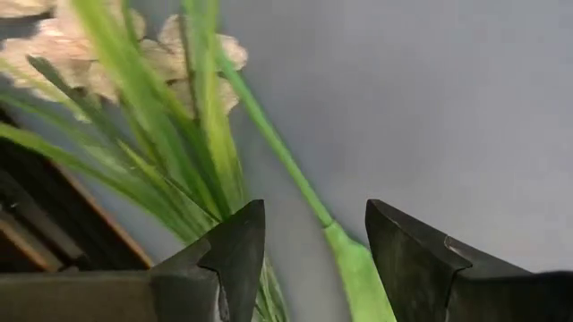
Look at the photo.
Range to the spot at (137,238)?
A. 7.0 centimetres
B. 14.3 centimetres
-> B
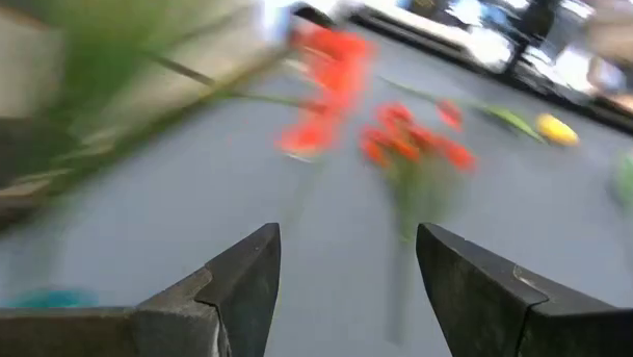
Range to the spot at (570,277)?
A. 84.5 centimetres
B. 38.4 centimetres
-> B
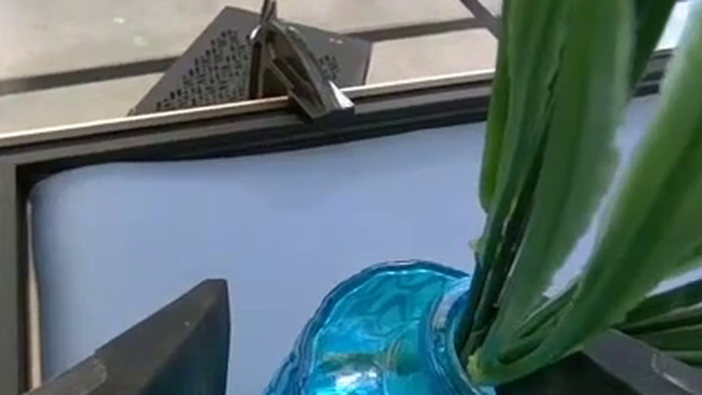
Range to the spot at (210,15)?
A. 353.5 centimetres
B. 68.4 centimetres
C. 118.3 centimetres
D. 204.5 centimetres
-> D
